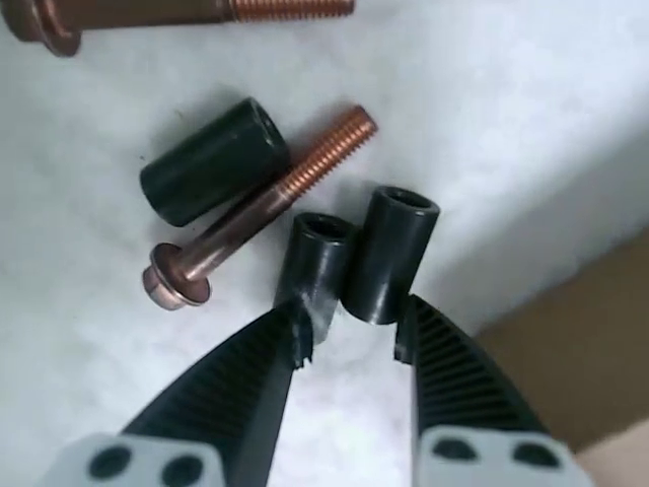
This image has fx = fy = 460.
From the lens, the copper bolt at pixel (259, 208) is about 11.2 cm away.
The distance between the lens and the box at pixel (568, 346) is 11.1 cm.
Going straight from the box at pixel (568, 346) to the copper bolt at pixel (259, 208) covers 8.2 cm.
